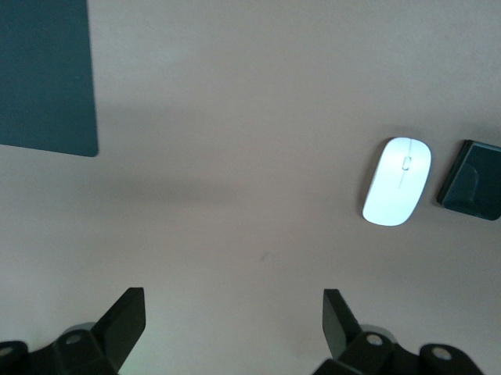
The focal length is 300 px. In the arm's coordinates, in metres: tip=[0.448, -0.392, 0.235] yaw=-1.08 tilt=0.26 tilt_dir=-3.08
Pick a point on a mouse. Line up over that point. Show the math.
Mouse: at (401, 175)
Spot straight below the gripper: (265, 178)
Offset right in the image: about 0.158 m
Offset up in the image: about 0.013 m
Image right, in the arm's axes = (cos(yaw), sin(yaw)) = (cos(-1.08), sin(-1.08)) = (0.471, -0.882)
Image up, in the arm's axes = (-sin(yaw), cos(yaw)) = (0.882, 0.471)
Move = offset right * image right + offset up * image up = 0.158 * (0.471, -0.882) + 0.013 * (0.882, 0.471) = (0.086, -0.133) m
Goal = tip + move = (0.448, -0.392) + (0.086, -0.133) = (0.534, -0.525) m
Length of the move = sqrt(0.086^2 + (-0.133)^2) = 0.158 m
Lined up to begin with (within 0.02 m)? 0.158 >= 0.02, so no
